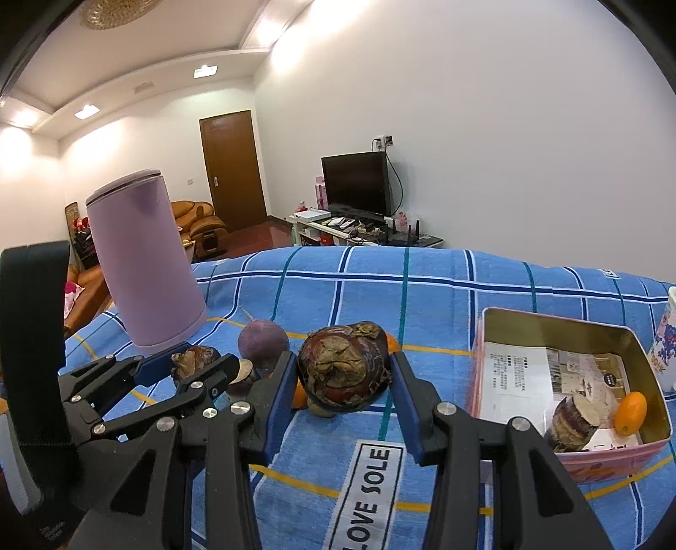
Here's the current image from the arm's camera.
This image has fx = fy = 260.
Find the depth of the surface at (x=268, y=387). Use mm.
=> 90 millimeters
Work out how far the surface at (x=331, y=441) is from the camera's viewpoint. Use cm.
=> 17.5 centimeters
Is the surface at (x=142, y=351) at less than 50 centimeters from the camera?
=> Yes
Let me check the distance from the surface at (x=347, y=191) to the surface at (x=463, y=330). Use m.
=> 1.880 meters
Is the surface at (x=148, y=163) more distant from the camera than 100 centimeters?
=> Yes
